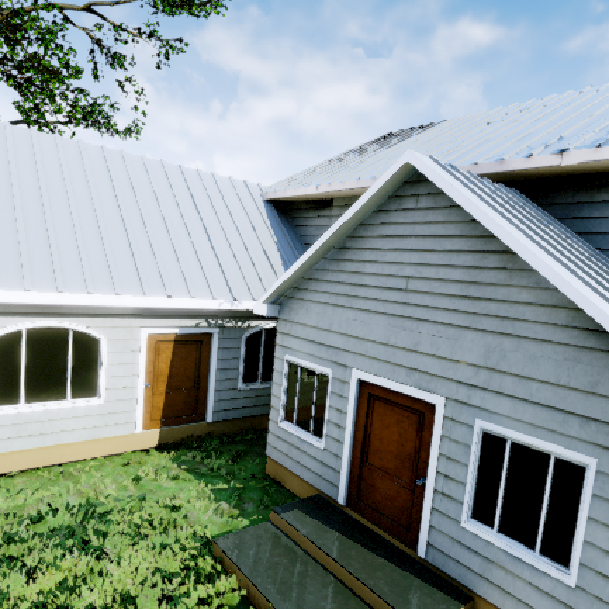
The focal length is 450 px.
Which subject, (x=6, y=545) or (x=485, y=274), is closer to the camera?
(x=485, y=274)

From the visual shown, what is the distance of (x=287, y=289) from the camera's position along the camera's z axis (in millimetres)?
8440

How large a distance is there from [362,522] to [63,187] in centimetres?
876

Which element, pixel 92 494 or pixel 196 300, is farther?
pixel 196 300

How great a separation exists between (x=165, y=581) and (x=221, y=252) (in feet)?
23.1

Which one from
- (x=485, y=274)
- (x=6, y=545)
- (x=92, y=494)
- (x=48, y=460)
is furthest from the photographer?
(x=48, y=460)

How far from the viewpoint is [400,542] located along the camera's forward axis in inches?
245

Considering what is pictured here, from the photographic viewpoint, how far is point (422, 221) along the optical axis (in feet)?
20.1

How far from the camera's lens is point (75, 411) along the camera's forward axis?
8695 mm

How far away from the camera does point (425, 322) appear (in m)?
6.05

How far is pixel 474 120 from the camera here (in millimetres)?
12956

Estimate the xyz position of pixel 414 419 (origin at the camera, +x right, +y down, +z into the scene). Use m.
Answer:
(1.55, 1.63, 6.19)

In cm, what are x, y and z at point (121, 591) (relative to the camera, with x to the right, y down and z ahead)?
(-221, 348, 537)

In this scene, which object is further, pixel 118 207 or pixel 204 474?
pixel 118 207

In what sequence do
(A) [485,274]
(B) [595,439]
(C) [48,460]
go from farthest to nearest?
(C) [48,460], (A) [485,274], (B) [595,439]

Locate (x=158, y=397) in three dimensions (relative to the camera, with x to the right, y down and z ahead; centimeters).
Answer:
(-314, 202, 975)

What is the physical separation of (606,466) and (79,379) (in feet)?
28.1

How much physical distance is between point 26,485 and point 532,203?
995cm

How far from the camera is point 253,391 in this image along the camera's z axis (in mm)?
11170

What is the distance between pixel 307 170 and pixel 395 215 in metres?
8.98

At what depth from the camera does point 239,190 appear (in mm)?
13275

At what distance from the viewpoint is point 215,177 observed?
42.5 ft

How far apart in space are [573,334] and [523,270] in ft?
2.88
